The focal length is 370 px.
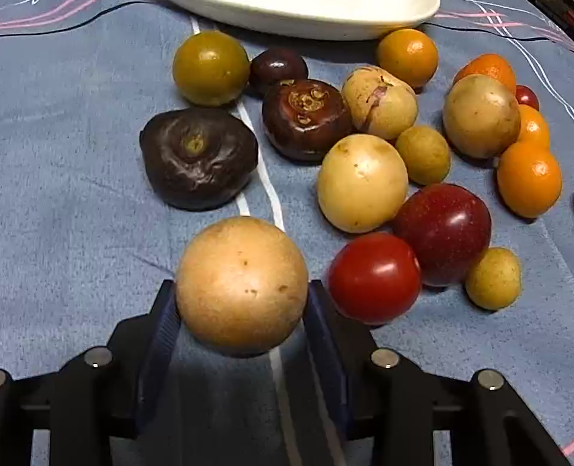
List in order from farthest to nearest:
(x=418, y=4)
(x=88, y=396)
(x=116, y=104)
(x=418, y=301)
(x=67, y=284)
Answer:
(x=418, y=4)
(x=116, y=104)
(x=418, y=301)
(x=67, y=284)
(x=88, y=396)

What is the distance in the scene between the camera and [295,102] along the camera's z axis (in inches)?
6.04

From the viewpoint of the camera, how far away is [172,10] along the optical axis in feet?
0.64

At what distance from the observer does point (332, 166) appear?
0.435ft

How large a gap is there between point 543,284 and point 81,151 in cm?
23.4

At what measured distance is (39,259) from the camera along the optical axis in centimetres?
11.8

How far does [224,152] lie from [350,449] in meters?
0.12

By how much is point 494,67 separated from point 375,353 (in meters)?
0.19

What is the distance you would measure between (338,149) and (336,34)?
105 mm

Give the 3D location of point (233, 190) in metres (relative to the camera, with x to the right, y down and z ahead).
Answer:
(-0.021, -0.016, 0.140)

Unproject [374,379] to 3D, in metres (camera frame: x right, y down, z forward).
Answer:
(0.020, 0.033, 0.076)

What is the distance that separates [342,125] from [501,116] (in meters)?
0.09

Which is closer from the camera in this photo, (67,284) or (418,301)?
(67,284)

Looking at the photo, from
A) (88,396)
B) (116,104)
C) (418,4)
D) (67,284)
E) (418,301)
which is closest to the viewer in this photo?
(88,396)

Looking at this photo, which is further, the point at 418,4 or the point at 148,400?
the point at 418,4

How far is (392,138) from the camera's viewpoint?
0.555 feet

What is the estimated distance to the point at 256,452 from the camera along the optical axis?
0.331ft

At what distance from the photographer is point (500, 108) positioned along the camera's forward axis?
0.16 meters

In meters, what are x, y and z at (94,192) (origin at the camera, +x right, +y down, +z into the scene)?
(-0.081, -0.016, 0.138)

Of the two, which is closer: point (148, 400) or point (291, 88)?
point (148, 400)

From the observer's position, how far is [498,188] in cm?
17.8

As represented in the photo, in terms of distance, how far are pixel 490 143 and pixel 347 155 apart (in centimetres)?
9.4

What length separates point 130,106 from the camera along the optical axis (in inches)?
6.51
